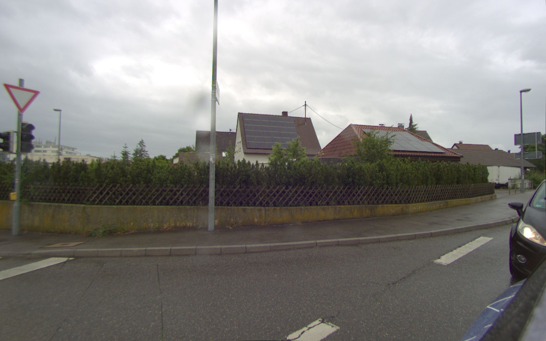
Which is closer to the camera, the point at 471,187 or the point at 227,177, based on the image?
the point at 227,177

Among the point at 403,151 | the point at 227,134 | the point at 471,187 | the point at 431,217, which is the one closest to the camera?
the point at 431,217

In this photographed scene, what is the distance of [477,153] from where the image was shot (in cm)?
3563

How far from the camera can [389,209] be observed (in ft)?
29.7

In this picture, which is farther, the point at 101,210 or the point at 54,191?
the point at 54,191

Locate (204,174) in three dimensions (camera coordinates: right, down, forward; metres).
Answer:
(-1.91, 0.21, 8.36)

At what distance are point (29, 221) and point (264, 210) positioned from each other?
7.05 m

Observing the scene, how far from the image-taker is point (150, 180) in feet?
26.9

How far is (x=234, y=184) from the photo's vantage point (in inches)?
320

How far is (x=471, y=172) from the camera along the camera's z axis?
13.3m

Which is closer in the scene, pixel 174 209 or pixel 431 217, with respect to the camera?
pixel 174 209

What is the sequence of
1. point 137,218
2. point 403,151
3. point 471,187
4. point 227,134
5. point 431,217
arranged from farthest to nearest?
point 227,134, point 403,151, point 471,187, point 431,217, point 137,218

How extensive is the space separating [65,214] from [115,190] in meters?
1.65

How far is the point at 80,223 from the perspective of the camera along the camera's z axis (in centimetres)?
779

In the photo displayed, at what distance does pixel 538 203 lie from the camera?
13.6ft

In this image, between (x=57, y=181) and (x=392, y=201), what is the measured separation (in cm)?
1063

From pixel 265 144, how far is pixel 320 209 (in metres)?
23.1

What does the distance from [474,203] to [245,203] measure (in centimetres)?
1048

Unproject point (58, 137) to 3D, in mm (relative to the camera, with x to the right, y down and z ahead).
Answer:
(-21109, -2826, 28221)

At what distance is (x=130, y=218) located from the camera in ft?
25.4

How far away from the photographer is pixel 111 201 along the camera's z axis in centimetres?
780

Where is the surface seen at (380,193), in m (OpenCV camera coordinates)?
(3.63, 0.82, 9.22)

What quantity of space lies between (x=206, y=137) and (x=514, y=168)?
44400 millimetres
